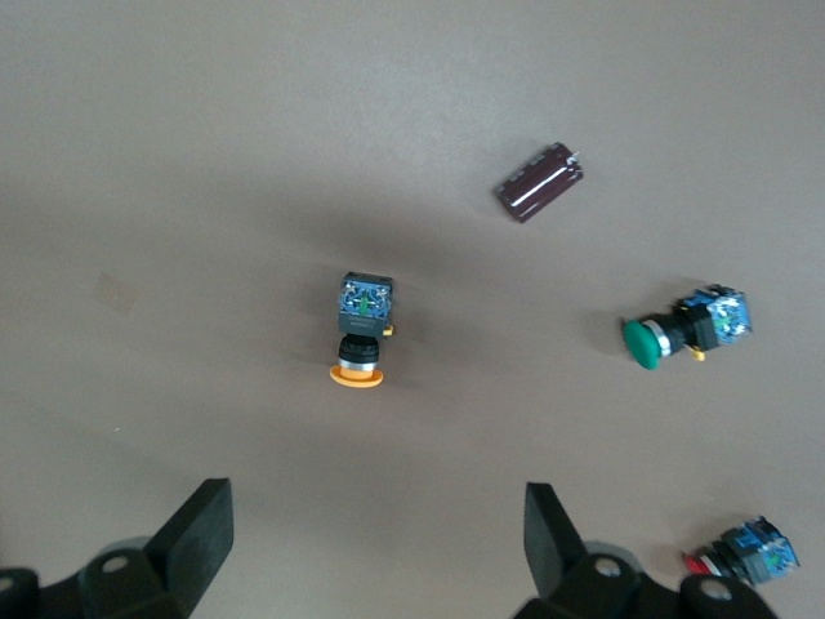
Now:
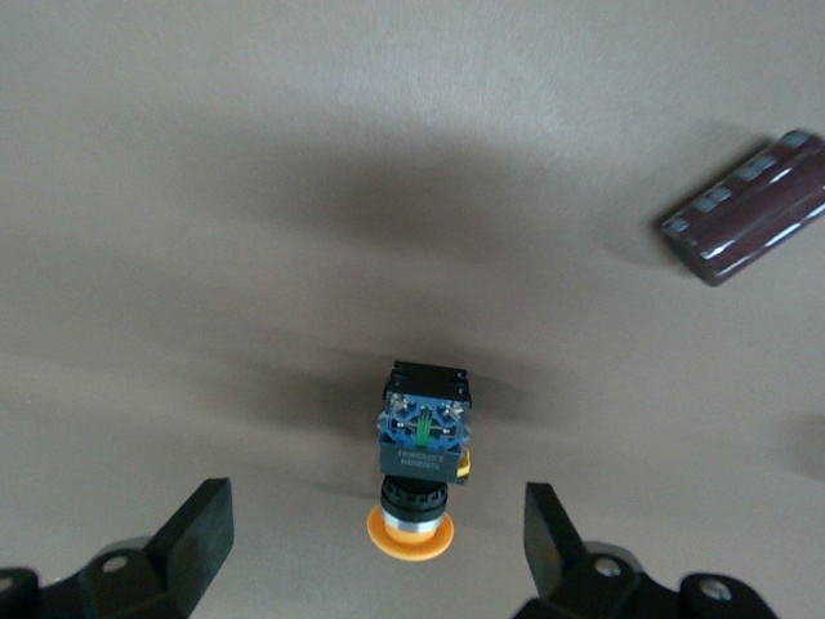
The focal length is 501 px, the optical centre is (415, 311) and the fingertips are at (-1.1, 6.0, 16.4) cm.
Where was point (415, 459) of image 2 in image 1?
[358, 321]
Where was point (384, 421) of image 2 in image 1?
[341, 298]
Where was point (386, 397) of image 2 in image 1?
[342, 284]
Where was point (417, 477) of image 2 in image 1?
[359, 334]
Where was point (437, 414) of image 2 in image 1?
[372, 294]
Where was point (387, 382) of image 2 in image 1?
[343, 278]
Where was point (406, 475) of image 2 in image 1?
[353, 332]
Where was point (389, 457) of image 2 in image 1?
[344, 320]
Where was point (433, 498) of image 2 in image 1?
[370, 349]
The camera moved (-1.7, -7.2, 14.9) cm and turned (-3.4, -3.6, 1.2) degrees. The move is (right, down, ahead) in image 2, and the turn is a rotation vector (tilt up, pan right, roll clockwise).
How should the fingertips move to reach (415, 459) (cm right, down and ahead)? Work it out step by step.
Match in image 1: (358, 321)
Lens distortion: small
With the camera's turn undone = (358, 321) rotated by (3.4, 3.6, -1.2) degrees = (390, 292)
Shift in y = 292 - 459 = -167 px
Pixels from centre = 292 - 311 = -19 px
Depth = (focal length * move down - pixels from centre * move ahead) / shift = (501 * (-7.2) - (-19) * 14.9) / (-167) = (-3607.2 - (-283.1)) / (-167) = -3324.1 / (-167) = 19.9 cm
Right of the camera = (x - centre x) * depth / focal length = (415 - 415) * 19.9 / 501 = 0.0 cm
Down from the camera = (y - centre y) * depth / focal length = (459 - 311) * 19.9 / 501 = 5.9 cm
From the fingertips = (right, down, depth) - fingertips = (0.0, 5.9, 19.9) - (-1.1, 6.0, 16.4) = (1.1, -0.1, 3.5) cm
Would closing now pinch that exact spot? no
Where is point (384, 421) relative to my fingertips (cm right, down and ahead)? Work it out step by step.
Match in image 1: (341, 298)
Lens distortion: small
With the camera's turn undone = (341, 298) rotated by (3.4, 3.6, -1.2) degrees = (372, 270)
Shift in y = 270 - 421 = -151 px
Pixels from centre = 270 - 311 = -41 px
Depth = (focal length * move down - pixels from centre * move ahead) / shift = (501 * (-7.2) - (-41) * 14.9) / (-151) = (-3607.2 - (-610.9)) / (-151) = -2996.3 / (-151) = 19.8 cm
Right of the camera = (x - centre x) * depth / focal length = (384 - 415) * 19.8 / 501 = -1.2 cm
Down from the camera = (y - centre y) * depth / focal length = (421 - 311) * 19.8 / 501 = 4.3 cm
From the fingertips = (right, down, depth) - fingertips = (-1.2, 4.3, 19.8) - (-1.1, 6.0, 16.4) = (-0.1, -1.7, 3.4) cm
Would closing now pinch that exact spot? no
